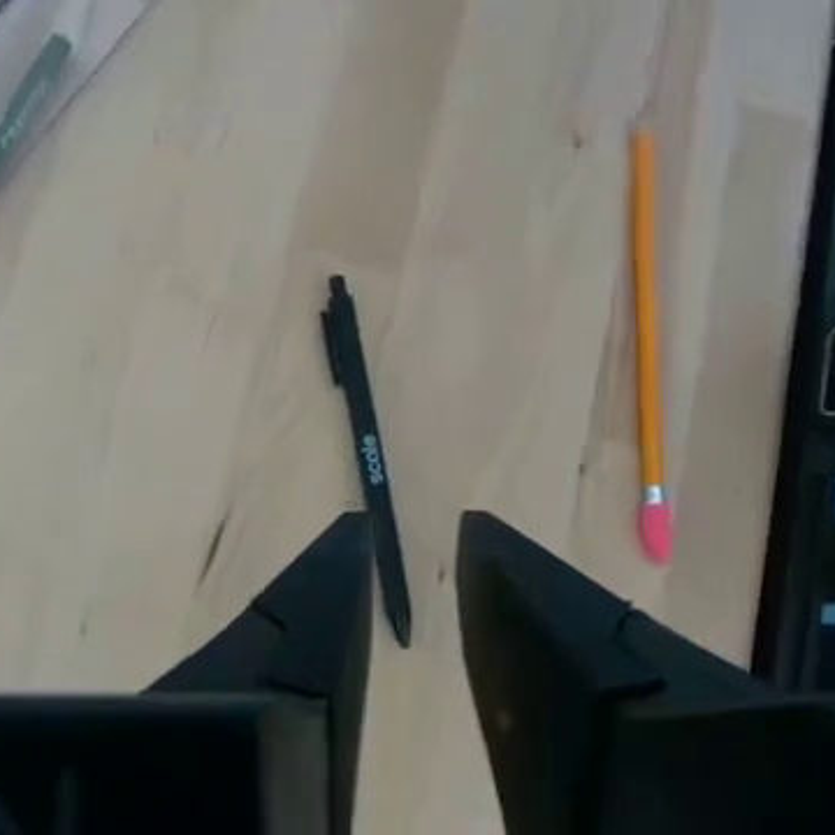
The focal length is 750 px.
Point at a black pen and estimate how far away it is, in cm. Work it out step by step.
Position in the image: (342, 321)
Opposite edges: (330, 279), (404, 645)
Size in the image = sqrt((404 - 330)**2 + (645 - 279)**2) = 373 px
Actual size ~ 14.5 cm
Depth = focal length * actual size / size in the image = 750 * 14.5 / 373 = 29.2 cm
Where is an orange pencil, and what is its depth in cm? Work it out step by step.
Position in the image: (655, 518)
Opposite edges: (644, 126), (656, 562)
Size in the image = sqrt((656 - 644)**2 + (562 - 126)**2) = 436 px
Actual size ~ 19.6 cm
Depth = focal length * actual size / size in the image = 750 * 19.6 / 436 = 33.7 cm
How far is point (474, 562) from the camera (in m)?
0.093
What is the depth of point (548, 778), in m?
0.071
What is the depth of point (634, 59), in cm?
34.9
